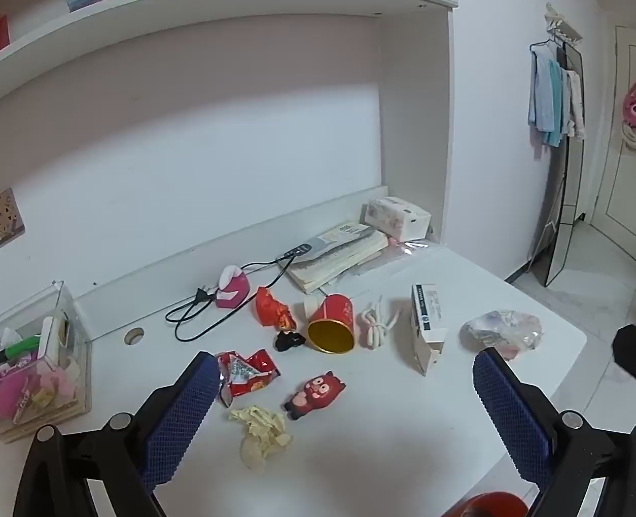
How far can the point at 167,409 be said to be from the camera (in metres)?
0.073

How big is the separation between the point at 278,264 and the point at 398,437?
453mm

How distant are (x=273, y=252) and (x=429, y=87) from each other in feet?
1.580

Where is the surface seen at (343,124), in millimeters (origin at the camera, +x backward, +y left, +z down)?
(-649, -52, -299)

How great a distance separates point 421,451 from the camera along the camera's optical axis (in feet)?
1.019

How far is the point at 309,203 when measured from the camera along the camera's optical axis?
69.8cm

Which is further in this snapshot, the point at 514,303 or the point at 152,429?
the point at 514,303

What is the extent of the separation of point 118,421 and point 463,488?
0.365m

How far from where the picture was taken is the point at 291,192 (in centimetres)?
66.4

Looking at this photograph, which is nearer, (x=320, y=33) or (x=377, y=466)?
(x=377, y=466)

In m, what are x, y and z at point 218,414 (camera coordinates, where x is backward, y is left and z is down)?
(-0.387, 0.145, 0.218)

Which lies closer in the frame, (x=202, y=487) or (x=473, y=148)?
(x=202, y=487)

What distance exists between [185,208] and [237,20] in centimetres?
37.3

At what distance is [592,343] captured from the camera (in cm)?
110.4

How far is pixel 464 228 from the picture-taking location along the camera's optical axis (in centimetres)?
108.9

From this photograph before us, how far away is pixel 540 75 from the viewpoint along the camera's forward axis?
0.882 metres

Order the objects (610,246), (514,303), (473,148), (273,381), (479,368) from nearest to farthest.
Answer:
(479,368), (273,381), (514,303), (473,148), (610,246)

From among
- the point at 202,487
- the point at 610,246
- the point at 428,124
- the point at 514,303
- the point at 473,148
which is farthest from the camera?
the point at 610,246

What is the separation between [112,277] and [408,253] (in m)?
0.625

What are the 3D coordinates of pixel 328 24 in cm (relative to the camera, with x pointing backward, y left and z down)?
(-51.6, -1.1, -48.8)

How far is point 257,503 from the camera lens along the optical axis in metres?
0.276

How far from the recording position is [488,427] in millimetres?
315

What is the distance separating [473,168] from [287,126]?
719 mm
